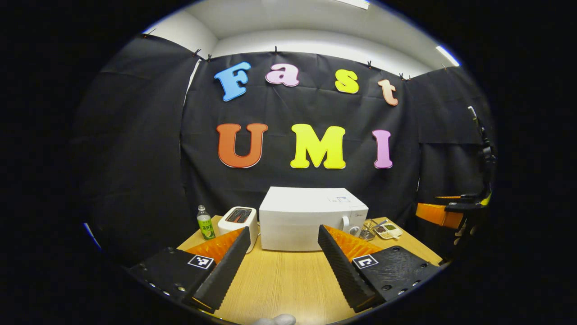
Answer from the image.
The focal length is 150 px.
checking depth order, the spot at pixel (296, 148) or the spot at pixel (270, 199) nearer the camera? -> the spot at pixel (270, 199)
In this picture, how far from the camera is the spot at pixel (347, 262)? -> 6.7 cm
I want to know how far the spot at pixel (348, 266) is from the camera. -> 6.3 cm
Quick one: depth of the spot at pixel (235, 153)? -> 77.7 cm
